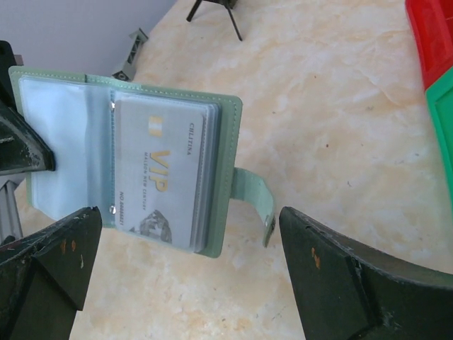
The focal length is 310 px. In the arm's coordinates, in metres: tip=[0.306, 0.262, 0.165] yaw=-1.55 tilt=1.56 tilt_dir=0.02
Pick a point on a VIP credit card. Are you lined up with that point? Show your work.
VIP credit card: at (159, 124)
Where the gripper would land if it went straight down: (290, 297)
Offset right in the image: about -0.006 m
Offset up in the image: about 0.049 m
Image right, in the arm's axes = (cos(yaw), sin(yaw)) = (cos(-1.55), sin(-1.55)) = (0.021, -1.000)
Image up, in the arm's axes = (-sin(yaw), cos(yaw)) = (1.000, 0.021)
Move = offset right * image right + offset up * image up = -0.006 * (0.021, -1.000) + 0.049 * (1.000, 0.021) = (0.049, 0.007) m
Goal = tip + move = (0.306, 0.262) + (0.049, 0.007) = (0.355, 0.269) m
Length of the move = sqrt(0.049^2 + 0.007^2) = 0.049 m
Lined up (within 0.02 m)? 0.049 >= 0.02, so no
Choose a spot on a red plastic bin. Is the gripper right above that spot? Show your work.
Red plastic bin: at (451, 23)
Where the gripper would land if it went straight down: (290, 297)
Offset right in the image: about 0.189 m
Offset up in the image: about 0.169 m
Image right, in the arm's axes = (cos(yaw), sin(yaw)) = (cos(-1.55), sin(-1.55)) = (0.021, -1.000)
Image up, in the arm's axes = (-sin(yaw), cos(yaw)) = (1.000, 0.021)
Move = offset right * image right + offset up * image up = 0.189 * (0.021, -1.000) + 0.169 * (1.000, 0.021) = (0.173, -0.185) m
Goal = tip + move = (0.306, 0.262) + (0.173, -0.185) = (0.479, 0.077) m
Length of the move = sqrt(0.173^2 + (-0.185)^2) = 0.253 m
Lined up (within 0.02 m)? 0.253 >= 0.02, so no
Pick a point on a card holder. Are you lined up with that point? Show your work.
Card holder: at (69, 104)
Where the gripper would land if it went straight down: (290, 297)
Offset right in the image: about -0.056 m
Offset up in the image: about 0.071 m
Image right, in the arm's axes = (cos(yaw), sin(yaw)) = (cos(-1.55), sin(-1.55)) = (0.021, -1.000)
Image up, in the arm's axes = (-sin(yaw), cos(yaw)) = (1.000, 0.021)
Move = offset right * image right + offset up * image up = -0.056 * (0.021, -1.000) + 0.071 * (1.000, 0.021) = (0.070, 0.057) m
Goal = tip + move = (0.306, 0.262) + (0.070, 0.057) = (0.376, 0.319) m
Length of the move = sqrt(0.070^2 + 0.057^2) = 0.090 m
Lined up (within 0.02 m)? 0.090 >= 0.02, so no
